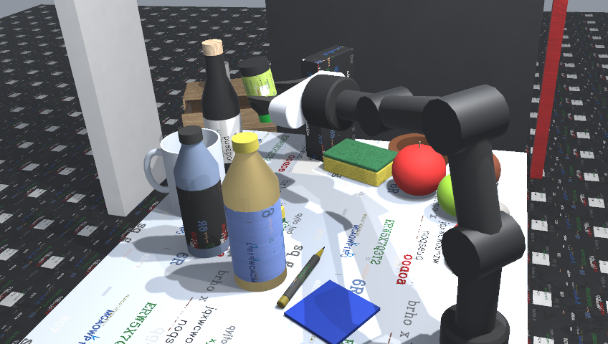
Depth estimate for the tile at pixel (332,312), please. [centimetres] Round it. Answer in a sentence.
It's 69 cm away.

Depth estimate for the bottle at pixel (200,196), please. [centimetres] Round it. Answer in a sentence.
It's 76 cm away.

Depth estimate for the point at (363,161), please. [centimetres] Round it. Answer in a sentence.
It's 95 cm away.

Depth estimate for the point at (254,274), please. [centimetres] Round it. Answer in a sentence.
It's 72 cm away.

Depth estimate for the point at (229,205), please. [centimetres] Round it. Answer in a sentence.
It's 69 cm away.

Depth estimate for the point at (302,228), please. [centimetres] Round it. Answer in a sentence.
It's 86 cm away.

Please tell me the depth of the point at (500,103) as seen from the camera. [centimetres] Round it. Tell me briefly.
About 53 cm.

